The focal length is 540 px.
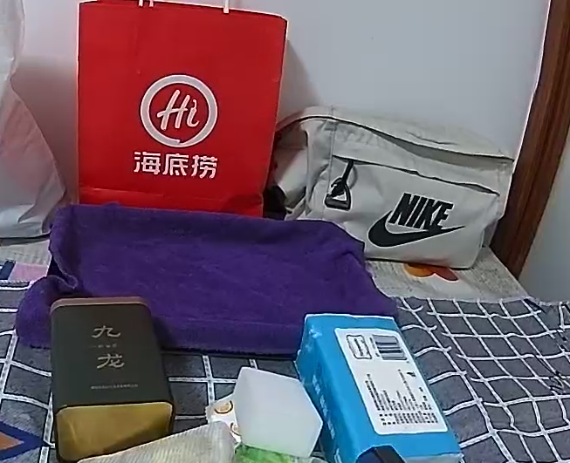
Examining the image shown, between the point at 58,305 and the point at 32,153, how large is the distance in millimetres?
230

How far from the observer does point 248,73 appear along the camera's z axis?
1.917 feet

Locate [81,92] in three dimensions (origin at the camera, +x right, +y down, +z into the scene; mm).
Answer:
(-217, -159, 554)

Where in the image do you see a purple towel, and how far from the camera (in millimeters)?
[208, 270], 582 millimeters

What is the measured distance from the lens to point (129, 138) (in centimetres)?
58.9

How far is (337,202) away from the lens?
2.214ft

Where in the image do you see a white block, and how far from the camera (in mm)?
[271, 405], 352 mm

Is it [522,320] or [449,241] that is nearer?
[522,320]

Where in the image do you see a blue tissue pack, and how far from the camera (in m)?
[378, 398], 0.382 m

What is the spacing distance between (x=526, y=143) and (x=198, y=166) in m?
0.591

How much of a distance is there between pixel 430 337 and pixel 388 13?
0.447 metres

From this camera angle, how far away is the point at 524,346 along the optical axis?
60.4 cm

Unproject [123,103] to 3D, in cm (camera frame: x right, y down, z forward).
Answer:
(-17.3, -14.6, 56.9)

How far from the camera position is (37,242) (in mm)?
565

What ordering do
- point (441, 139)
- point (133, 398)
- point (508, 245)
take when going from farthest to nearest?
point (508, 245), point (441, 139), point (133, 398)

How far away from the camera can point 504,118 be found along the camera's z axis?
847 mm

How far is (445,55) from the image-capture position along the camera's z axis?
77.1cm

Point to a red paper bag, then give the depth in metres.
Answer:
[181, 100], 0.580 metres

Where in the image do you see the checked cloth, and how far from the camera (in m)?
(529, 389), 0.519 m

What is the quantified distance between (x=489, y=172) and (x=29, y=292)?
0.619m

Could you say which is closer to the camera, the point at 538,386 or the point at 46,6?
the point at 538,386

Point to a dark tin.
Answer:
[106, 377]

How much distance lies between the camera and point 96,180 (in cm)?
60.5
